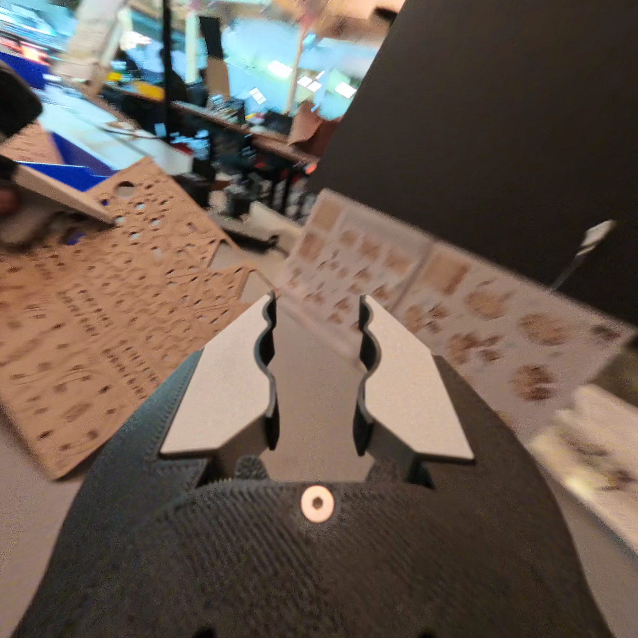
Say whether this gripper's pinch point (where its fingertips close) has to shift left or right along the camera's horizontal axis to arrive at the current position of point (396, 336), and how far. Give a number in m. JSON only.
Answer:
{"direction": "right", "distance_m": 0.029}

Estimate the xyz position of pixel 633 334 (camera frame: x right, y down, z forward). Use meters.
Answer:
(0.268, 0.013, 0.228)

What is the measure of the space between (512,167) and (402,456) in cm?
34.0

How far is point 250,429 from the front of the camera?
2.66 inches

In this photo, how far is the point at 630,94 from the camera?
240 mm

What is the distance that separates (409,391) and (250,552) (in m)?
0.053

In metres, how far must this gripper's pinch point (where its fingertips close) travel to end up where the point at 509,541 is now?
0.123

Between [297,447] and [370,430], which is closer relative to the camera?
[370,430]

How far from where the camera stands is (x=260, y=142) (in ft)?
6.518

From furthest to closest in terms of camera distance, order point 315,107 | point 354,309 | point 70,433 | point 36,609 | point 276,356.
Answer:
point 315,107, point 354,309, point 276,356, point 70,433, point 36,609

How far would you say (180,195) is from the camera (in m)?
0.233

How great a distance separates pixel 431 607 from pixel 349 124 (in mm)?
457

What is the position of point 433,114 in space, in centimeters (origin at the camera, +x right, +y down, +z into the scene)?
(13.6, -24.2, 31.8)

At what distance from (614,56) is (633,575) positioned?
1.498 feet

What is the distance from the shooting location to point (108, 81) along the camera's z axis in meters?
2.976

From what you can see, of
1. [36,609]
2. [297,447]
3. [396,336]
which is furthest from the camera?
[297,447]

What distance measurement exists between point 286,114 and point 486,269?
3.460m

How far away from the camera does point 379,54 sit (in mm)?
358

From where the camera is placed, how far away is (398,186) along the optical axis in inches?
13.07

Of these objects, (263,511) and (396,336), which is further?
(396,336)

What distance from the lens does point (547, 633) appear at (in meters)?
0.037

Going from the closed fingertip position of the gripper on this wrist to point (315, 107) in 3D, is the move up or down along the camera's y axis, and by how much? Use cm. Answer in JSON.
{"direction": "up", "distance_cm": 152.1}

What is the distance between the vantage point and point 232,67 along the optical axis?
4778 mm

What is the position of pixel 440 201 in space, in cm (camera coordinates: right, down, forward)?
(14.1, -13.6, 31.0)

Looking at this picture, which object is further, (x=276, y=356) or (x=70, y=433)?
(x=276, y=356)

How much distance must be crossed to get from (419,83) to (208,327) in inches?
15.00

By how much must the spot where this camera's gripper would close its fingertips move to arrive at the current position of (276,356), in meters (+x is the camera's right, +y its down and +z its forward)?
(-0.049, 0.058, 0.158)
